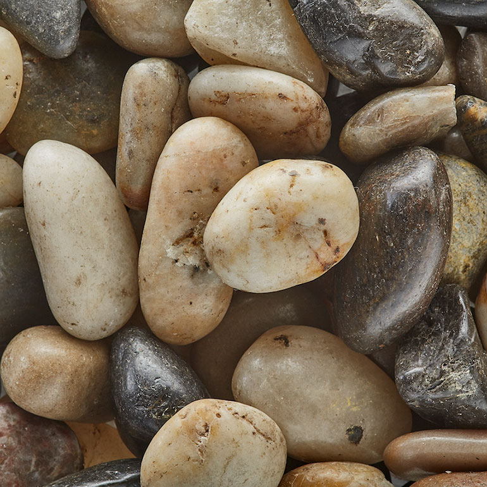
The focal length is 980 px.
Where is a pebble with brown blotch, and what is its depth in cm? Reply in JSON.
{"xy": [282, 225], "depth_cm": 18.2}
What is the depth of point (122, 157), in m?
0.20
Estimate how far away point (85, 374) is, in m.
0.20
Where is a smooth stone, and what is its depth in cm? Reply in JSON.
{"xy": [184, 225], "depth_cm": 19.8}
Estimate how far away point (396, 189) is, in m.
0.19
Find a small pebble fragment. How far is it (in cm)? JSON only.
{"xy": [394, 250], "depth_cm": 19.0}
